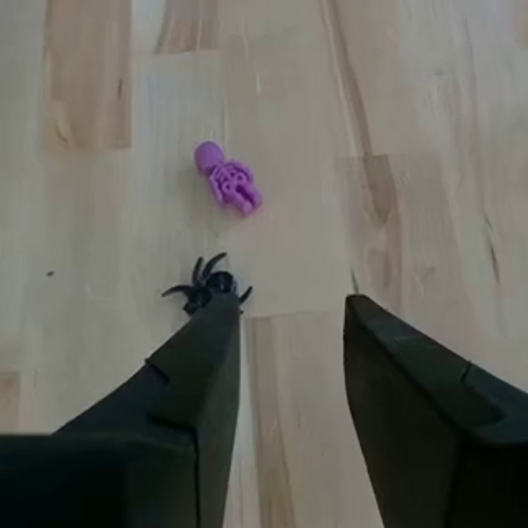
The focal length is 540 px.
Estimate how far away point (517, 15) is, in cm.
25.0
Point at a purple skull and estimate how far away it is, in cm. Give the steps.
Position in the image: (228, 177)
Endpoints: (206, 142), (250, 213)
Apparent span = √((250 - 206)² + (213 - 142)²) = 84 px
Real span ≈ 3.5 cm
Distance = focal length · real span / apparent span = 540 · 3.5 / 84 = 22.5 cm
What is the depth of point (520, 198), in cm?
21.8
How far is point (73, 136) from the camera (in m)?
0.240
